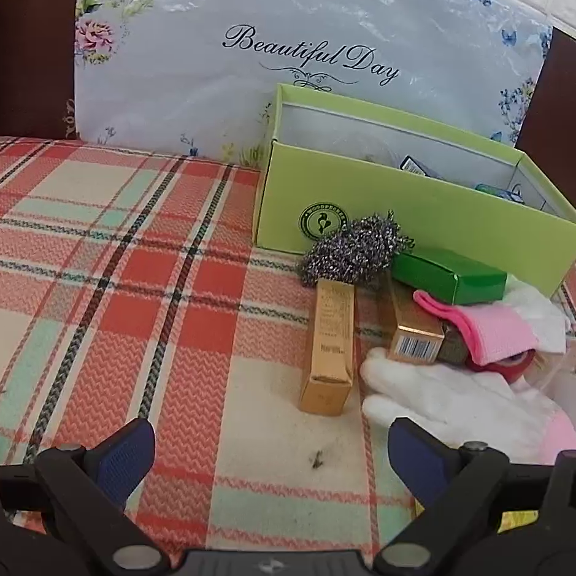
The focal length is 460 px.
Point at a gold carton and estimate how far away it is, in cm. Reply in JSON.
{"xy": [329, 346], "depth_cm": 24.6}
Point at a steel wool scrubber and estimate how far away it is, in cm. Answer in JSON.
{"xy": [354, 250], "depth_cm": 29.9}
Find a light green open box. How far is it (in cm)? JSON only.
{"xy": [424, 205], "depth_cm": 30.9}
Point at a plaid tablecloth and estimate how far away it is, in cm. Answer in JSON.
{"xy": [43, 291], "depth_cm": 27.4}
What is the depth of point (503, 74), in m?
0.38
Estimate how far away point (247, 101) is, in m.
0.43
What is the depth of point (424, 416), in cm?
23.3
